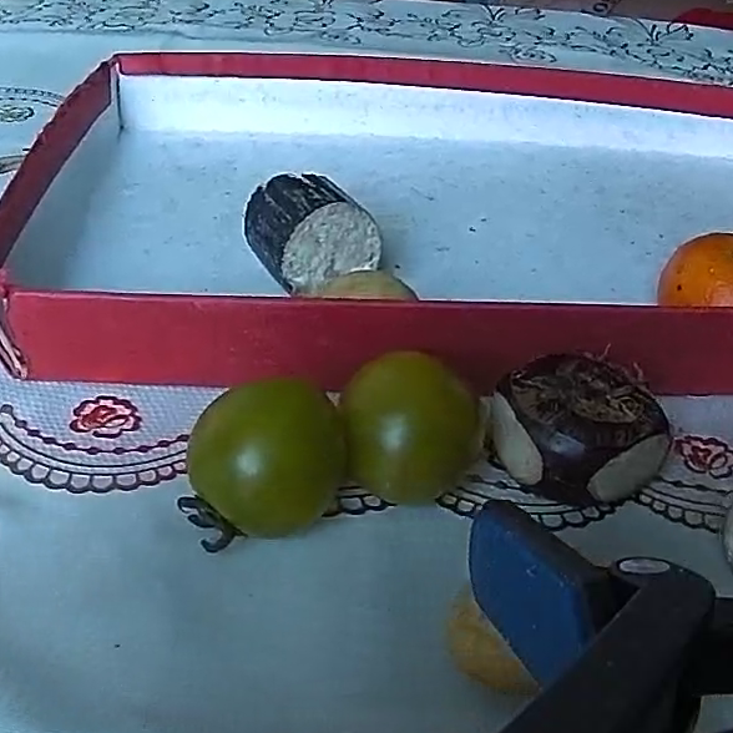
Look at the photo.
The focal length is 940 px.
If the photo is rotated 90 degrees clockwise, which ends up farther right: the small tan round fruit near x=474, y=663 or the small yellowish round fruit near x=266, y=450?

the small yellowish round fruit

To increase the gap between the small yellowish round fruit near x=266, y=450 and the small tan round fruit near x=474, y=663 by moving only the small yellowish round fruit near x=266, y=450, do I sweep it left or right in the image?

left

